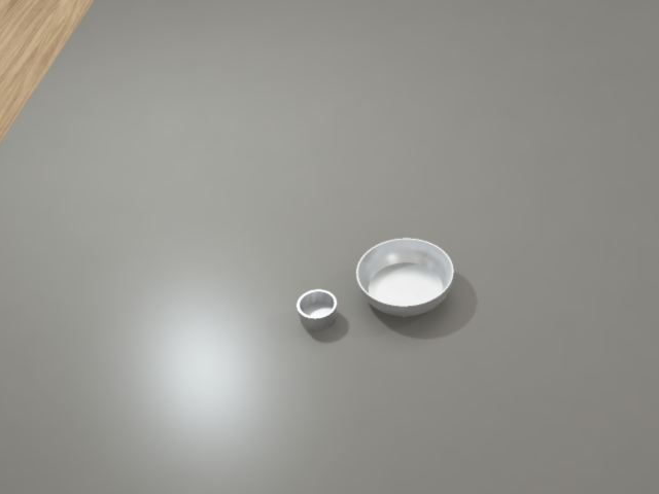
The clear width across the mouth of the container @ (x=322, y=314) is 4 cm.
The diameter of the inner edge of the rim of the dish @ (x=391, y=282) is 10 cm.
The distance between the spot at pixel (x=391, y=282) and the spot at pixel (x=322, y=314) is 9 cm.
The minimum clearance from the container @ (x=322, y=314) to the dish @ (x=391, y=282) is 3 cm.
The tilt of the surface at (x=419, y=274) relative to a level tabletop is 0 degrees.
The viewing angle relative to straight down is 48 degrees.
